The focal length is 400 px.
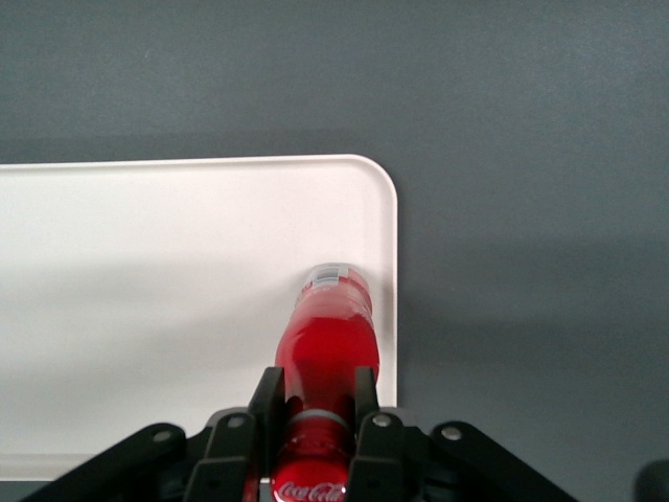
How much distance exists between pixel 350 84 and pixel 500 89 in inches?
4.04

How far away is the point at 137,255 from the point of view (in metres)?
0.305

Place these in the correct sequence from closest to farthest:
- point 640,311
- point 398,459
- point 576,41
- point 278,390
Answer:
point 398,459 → point 278,390 → point 576,41 → point 640,311

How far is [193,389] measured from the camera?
1.073ft

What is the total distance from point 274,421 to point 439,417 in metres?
0.239

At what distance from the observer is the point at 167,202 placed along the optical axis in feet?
0.973

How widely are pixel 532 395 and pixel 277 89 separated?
30.4 cm

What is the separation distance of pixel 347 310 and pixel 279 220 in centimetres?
11.7

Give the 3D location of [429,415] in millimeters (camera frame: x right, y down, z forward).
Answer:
(73, 133, 326)

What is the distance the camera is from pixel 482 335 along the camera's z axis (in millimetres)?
310

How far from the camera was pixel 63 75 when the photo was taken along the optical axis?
0.282m

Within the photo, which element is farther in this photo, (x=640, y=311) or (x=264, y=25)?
(x=640, y=311)

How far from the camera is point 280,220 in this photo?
0.298 m

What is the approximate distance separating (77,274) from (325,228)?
0.196 m

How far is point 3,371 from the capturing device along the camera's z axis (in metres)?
0.328

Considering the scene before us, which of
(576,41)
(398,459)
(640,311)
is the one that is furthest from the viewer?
(640,311)

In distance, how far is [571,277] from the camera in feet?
0.982

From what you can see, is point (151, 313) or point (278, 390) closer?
point (278, 390)

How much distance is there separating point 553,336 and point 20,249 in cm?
41.6

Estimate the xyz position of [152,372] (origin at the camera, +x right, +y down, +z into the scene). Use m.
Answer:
(-0.152, 0.098, 0.325)

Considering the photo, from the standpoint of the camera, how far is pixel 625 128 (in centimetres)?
27.6

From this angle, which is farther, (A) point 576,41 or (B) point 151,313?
(B) point 151,313

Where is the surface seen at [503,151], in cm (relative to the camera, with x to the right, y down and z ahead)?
(11.6, -7.1, 28.3)
